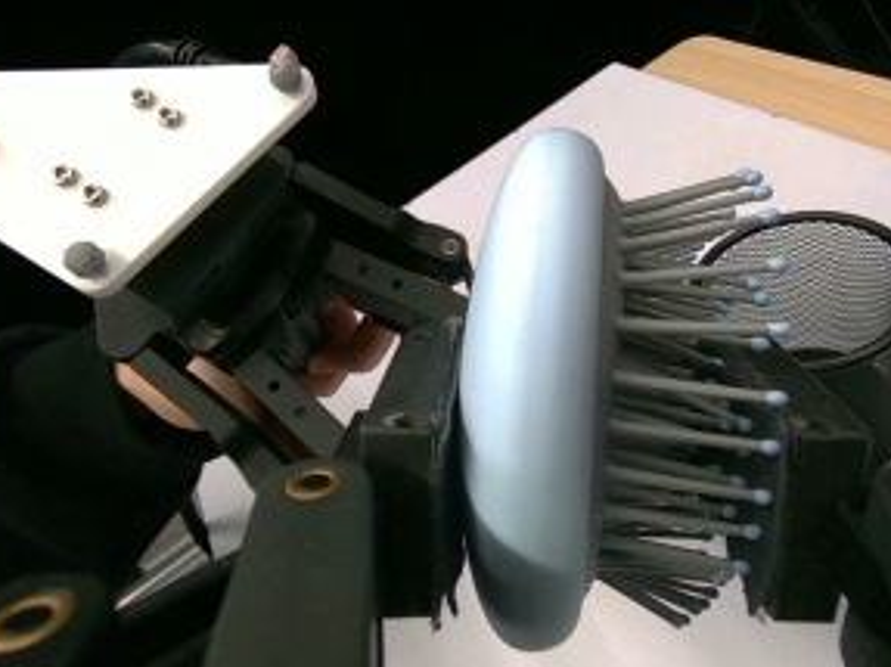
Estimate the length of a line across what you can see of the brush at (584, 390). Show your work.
Actual size: about 3.9 cm
Edges: (459, 385), (785, 399)
Apparent size = sqrt((785 - 459)^2 + (399 - 385)^2) = 326 px
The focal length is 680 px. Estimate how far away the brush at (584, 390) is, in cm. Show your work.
Distance from the camera = focal length * actual size / apparent size = 680 * 3.9 / 326 = 8.1 cm
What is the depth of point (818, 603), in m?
0.078
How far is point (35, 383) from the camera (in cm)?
25.2
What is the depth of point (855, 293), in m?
0.298
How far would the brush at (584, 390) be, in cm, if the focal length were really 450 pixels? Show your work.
Distance from the camera = focal length * actual size / apparent size = 450 * 3.9 / 326 = 5.4 cm
